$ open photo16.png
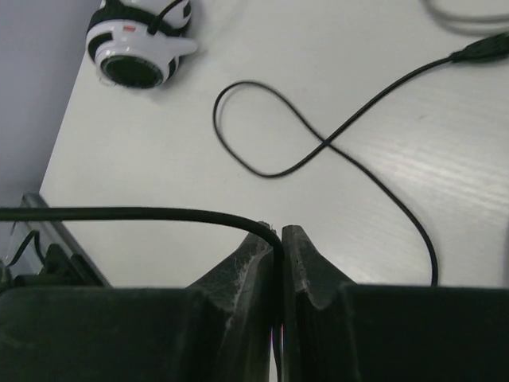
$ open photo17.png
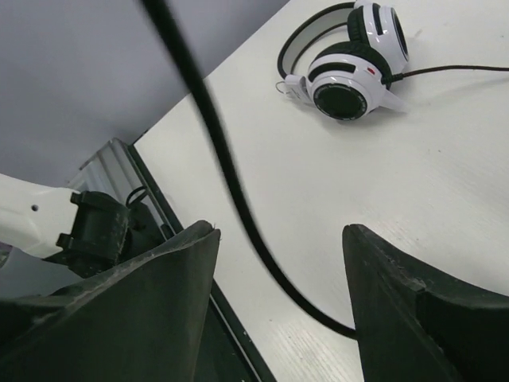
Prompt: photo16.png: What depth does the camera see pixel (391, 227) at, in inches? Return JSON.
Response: {"result_in": 9.1}

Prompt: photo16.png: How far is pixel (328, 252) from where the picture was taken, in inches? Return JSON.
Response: {"result_in": 10.3}

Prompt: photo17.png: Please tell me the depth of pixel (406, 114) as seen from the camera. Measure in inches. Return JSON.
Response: {"result_in": 16.2}

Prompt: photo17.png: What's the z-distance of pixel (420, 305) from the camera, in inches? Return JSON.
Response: {"result_in": 2.9}

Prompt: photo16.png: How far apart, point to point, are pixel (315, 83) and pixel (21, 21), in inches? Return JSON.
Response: {"result_in": 22.4}

